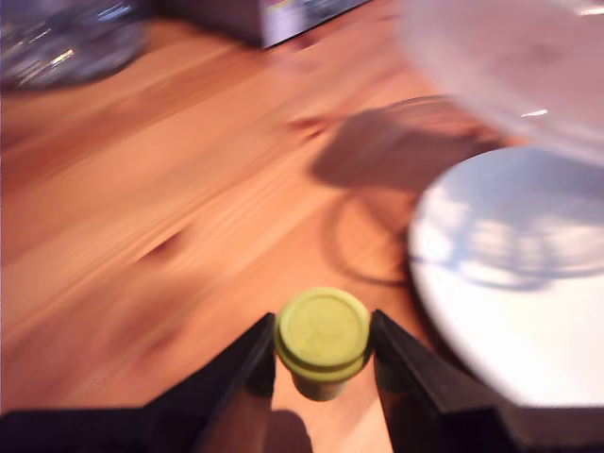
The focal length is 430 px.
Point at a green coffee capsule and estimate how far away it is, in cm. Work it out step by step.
Location: (322, 337)
Endpoints: (286, 303), (357, 374)
Size in pixels = sqrt((357 - 286)^2 + (374 - 303)^2) = 100 px
Actual size ≈ 2.8 cm
Distance = focal length * actual size / size in pixels = 430 * 2.8 / 100 = 12.0 cm
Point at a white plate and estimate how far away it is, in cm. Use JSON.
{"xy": [513, 282], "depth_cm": 22.6}
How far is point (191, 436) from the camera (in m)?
0.069
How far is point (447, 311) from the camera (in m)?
0.198
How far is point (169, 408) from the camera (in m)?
0.079
